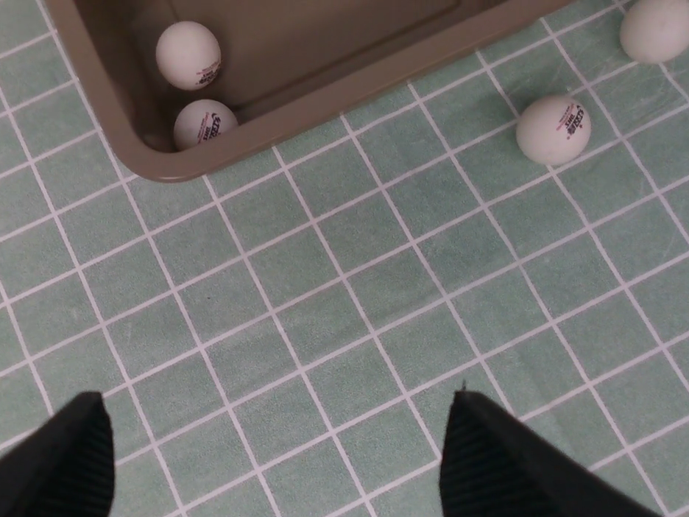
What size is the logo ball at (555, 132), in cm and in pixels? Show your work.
Physical size ~ 3.9 cm
Edges: (536, 101), (571, 159)
Size in the image = sqrt((571 - 536)**2 + (159 - 101)**2) = 68 px
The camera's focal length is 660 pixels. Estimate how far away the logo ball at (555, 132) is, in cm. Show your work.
Distance from the camera = focal length * physical size / size in the image = 660 * 3.9 / 68 = 37.9 cm
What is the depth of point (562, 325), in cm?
38.9
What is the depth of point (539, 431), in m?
0.377
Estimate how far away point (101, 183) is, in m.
0.428
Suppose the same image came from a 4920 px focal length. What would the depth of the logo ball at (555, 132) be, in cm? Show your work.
Distance from the camera = focal length * physical size / size in the image = 4920 * 3.9 / 68 = 282.2 cm
